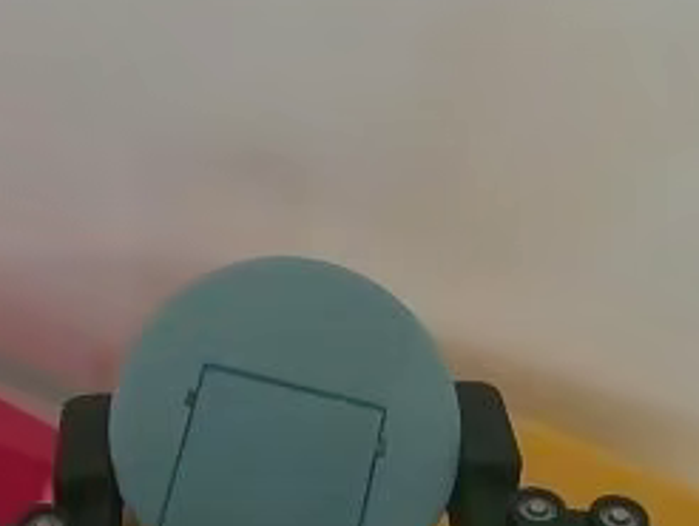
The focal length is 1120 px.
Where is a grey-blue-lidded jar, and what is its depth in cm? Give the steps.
Location: (285, 413)
Opposite edges: (135, 512), (439, 352)
Span in pixels = sqrt((439 - 135)**2 + (512 - 352)**2) = 344 px
Actual span ~ 4.9 cm
Depth = focal length * actual span / span in pixels = 1120 * 4.9 / 344 = 16.0 cm
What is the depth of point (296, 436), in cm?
15.8
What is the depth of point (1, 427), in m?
0.366
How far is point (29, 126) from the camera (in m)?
0.341
